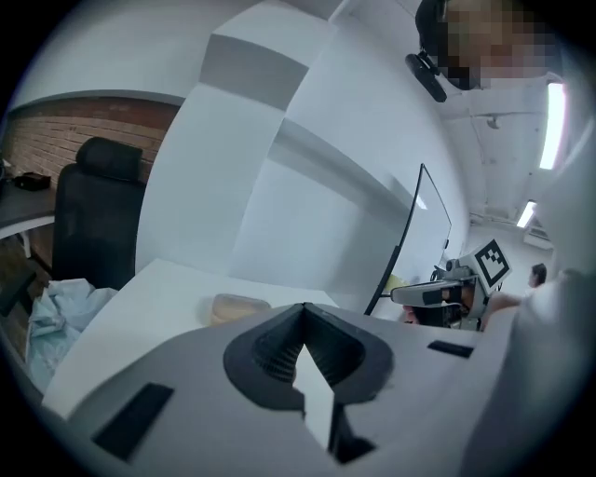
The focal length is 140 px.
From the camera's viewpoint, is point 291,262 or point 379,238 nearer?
point 291,262

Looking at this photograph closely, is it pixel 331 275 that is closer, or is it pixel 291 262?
pixel 291 262

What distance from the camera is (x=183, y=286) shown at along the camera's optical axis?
0.354m

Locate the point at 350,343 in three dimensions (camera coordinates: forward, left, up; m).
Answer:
(0.061, -0.027, -0.056)

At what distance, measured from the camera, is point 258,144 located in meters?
0.461

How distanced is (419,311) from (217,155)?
2.254ft

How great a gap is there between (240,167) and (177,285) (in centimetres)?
45.2

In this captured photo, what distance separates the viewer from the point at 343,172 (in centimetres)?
81.9

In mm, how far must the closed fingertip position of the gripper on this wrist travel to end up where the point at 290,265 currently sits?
727

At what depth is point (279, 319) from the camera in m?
0.082

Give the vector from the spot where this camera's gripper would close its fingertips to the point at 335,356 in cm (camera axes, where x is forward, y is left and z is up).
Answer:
(-4.0, -1.5, -2.1)

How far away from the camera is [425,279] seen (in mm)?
1079

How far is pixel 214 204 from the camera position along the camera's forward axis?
1.494 ft

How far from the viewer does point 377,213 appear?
3.316ft

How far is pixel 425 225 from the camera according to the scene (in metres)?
0.815

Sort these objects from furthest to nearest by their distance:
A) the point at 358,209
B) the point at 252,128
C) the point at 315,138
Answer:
the point at 358,209 → the point at 315,138 → the point at 252,128

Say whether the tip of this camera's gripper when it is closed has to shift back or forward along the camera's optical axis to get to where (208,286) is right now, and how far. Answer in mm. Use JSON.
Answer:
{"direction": "forward", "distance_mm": 305}

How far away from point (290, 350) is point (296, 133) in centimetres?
77.3

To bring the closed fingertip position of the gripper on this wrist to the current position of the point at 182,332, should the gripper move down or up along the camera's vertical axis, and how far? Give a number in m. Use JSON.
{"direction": "down", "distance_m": 0.158}

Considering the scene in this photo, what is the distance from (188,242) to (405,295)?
2.092 ft

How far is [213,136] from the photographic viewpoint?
39.6cm

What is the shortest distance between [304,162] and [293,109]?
27.8 centimetres

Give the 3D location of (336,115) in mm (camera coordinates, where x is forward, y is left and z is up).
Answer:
(562, -186, 604)

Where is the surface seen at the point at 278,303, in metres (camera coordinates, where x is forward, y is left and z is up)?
(0.491, 0.076, -0.248)

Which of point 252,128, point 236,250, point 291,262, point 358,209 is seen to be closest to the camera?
point 252,128

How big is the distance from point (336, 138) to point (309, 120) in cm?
15.7
